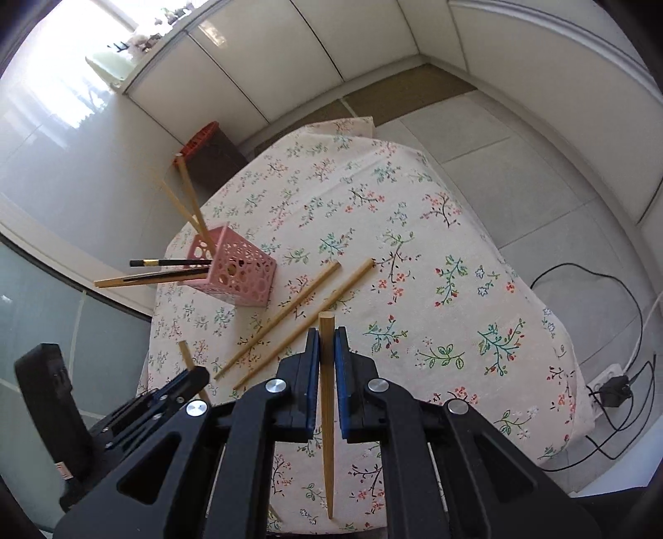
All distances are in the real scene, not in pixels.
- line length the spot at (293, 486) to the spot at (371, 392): 24.0 cm
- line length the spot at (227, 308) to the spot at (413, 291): 27.1 cm
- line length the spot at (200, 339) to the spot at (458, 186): 65.4 cm
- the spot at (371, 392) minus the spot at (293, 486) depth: -13.1 cm
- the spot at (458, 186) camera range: 55.5 cm
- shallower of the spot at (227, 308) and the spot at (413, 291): the spot at (413, 291)
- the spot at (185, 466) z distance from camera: 4.1 cm
